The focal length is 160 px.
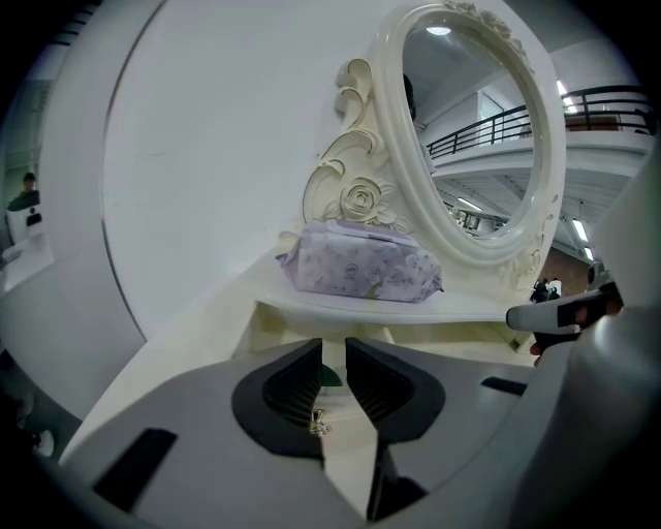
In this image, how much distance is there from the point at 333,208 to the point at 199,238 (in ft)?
0.92

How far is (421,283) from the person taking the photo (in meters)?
0.15

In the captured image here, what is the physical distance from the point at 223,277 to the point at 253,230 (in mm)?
135

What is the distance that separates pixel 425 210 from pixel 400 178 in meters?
0.06

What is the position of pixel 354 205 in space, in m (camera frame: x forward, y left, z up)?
(0.209, -0.032, 0.083)

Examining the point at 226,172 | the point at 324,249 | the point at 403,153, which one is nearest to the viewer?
the point at 324,249

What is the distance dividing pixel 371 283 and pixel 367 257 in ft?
0.09

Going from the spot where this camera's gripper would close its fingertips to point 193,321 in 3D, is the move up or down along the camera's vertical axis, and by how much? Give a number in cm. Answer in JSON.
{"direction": "down", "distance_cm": 3.3}

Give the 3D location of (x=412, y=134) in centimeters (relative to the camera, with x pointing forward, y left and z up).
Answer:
(17.2, -11.6, 18.6)

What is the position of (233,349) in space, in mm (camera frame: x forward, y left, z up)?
(96, 72, -63)

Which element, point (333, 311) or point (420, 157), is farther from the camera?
point (420, 157)

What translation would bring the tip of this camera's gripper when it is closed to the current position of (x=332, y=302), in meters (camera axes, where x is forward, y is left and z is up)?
(0.038, 0.008, 0.016)

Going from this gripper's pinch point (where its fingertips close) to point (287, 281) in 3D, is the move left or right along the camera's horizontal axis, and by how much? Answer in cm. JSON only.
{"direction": "left", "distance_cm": 5.2}

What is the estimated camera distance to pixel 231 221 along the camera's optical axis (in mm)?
248

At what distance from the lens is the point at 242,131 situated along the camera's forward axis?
0.19m

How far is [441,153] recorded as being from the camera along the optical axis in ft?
12.97

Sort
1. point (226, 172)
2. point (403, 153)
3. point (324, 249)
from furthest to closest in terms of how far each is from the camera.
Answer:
point (226, 172)
point (403, 153)
point (324, 249)

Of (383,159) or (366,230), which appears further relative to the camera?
(383,159)

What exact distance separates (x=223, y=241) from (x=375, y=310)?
291 millimetres

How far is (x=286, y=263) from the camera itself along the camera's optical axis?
13.5 centimetres

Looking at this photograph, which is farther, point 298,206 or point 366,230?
point 298,206

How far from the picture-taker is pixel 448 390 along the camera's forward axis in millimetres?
40

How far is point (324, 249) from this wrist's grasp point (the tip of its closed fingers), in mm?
71

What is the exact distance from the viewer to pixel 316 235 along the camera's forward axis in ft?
0.44

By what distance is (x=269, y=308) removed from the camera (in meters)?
0.16

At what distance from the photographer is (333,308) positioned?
0.472 feet

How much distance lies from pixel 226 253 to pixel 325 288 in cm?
24.3
